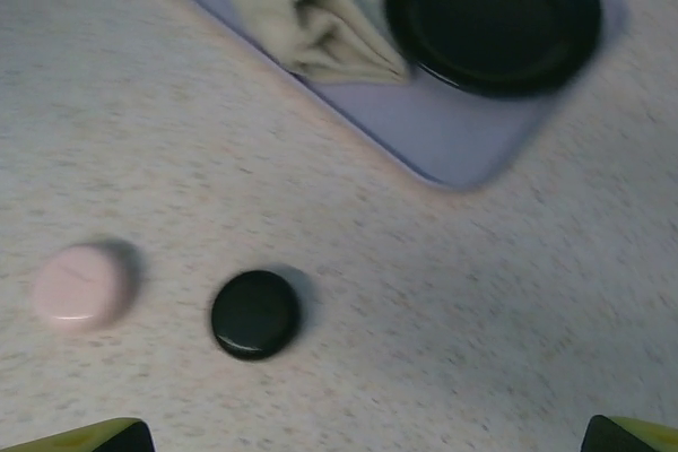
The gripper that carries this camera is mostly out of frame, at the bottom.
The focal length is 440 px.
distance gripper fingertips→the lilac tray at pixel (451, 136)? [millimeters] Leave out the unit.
234
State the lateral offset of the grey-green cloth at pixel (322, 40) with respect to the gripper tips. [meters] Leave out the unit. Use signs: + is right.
-0.027
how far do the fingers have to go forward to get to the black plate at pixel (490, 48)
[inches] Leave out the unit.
10.5
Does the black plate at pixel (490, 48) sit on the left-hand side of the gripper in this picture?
no
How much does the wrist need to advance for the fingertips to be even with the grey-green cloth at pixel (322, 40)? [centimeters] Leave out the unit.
24.4
